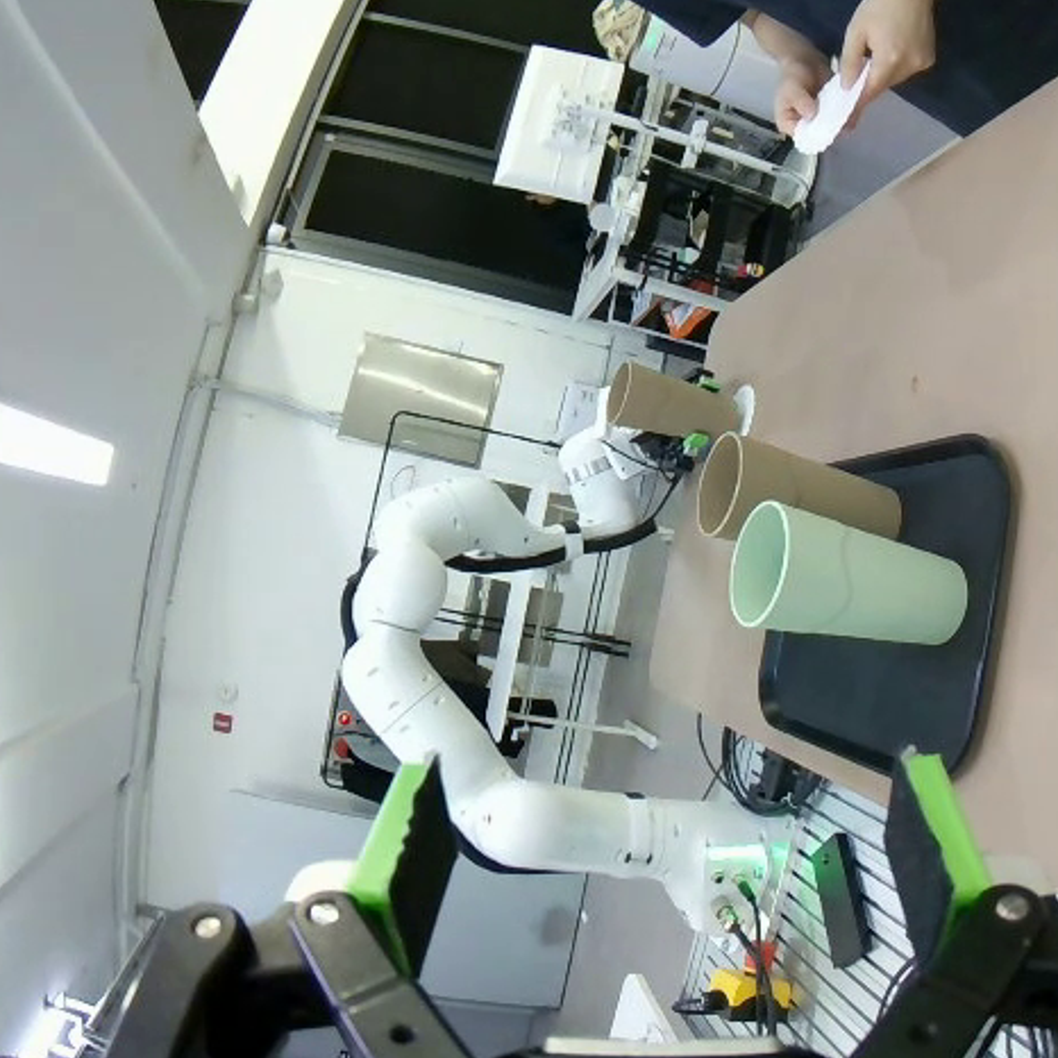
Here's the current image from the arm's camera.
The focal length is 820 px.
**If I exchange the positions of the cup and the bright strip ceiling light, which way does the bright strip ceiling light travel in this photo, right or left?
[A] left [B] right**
B

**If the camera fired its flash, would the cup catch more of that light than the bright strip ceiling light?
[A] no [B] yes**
B

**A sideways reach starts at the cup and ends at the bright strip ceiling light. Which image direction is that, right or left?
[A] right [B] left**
B

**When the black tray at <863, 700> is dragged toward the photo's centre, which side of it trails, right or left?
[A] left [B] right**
B

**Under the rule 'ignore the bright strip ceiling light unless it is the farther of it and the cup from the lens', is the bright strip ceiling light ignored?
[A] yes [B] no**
B

